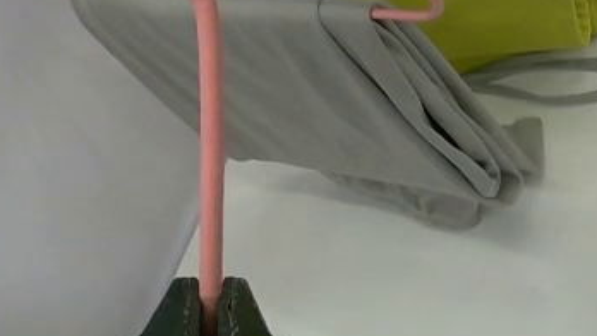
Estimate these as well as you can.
[request] Looking at this frame, how far are the fingertips from the grey trousers at (x=335, y=100)? Answer in millimetres.
[reply] 242 mm
